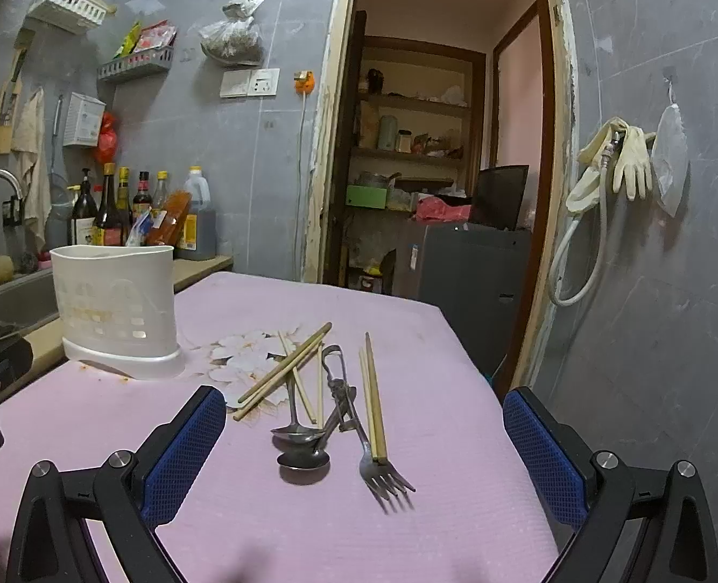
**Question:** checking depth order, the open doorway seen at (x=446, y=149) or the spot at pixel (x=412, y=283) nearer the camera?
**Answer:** spot at pixel (x=412, y=283)

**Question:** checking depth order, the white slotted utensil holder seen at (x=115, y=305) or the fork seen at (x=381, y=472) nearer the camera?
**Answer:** fork

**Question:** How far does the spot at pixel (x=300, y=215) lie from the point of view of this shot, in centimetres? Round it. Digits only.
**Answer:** 86

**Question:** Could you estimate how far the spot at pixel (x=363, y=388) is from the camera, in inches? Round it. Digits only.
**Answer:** 13

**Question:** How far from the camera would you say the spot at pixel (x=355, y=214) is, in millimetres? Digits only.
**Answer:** 2094

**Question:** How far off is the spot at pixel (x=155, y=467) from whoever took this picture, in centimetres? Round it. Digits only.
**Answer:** 6

